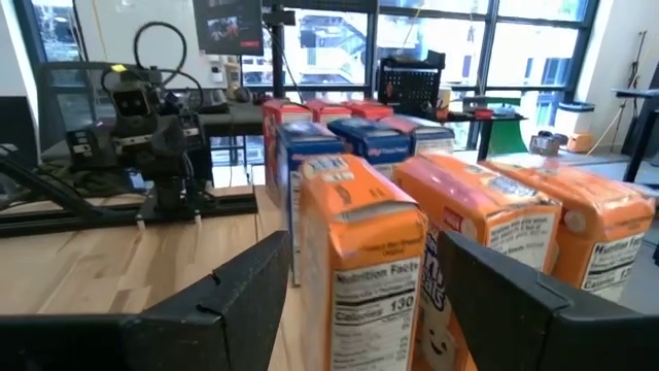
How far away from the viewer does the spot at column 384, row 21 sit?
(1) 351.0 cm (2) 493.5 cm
(1)

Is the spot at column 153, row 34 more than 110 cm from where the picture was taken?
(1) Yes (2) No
(1)

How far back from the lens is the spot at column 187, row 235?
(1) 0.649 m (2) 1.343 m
(1)

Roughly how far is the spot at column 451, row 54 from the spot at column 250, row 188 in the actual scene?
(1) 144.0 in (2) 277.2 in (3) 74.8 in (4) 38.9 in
(1)

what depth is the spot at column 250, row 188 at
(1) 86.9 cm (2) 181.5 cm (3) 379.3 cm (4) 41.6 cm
(1)

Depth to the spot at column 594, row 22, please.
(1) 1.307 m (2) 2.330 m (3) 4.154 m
(3)

